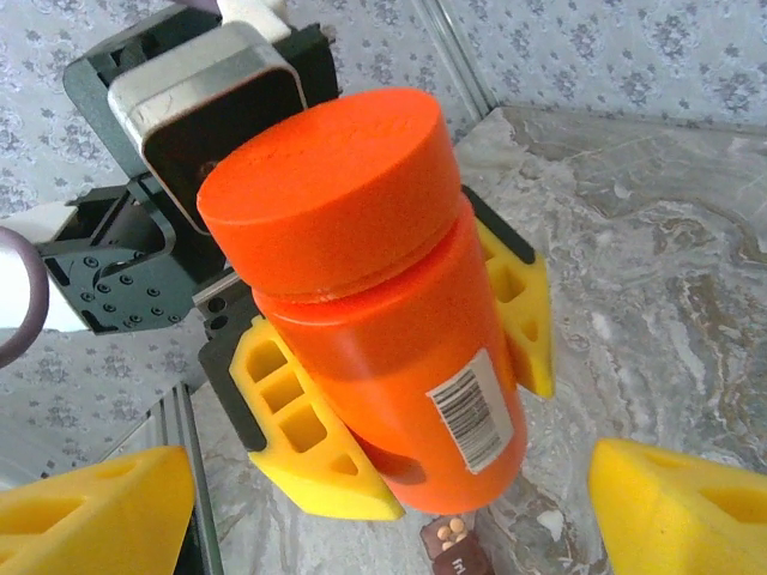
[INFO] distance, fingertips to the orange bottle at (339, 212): 5.2 cm
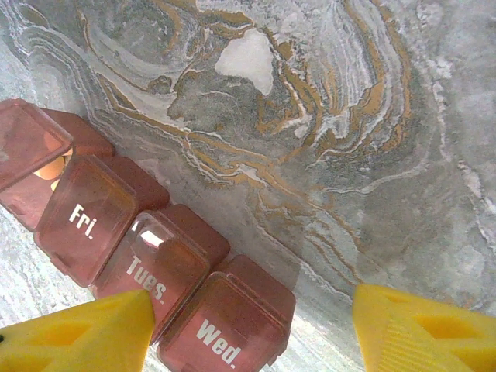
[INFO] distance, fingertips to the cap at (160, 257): 3.1 cm
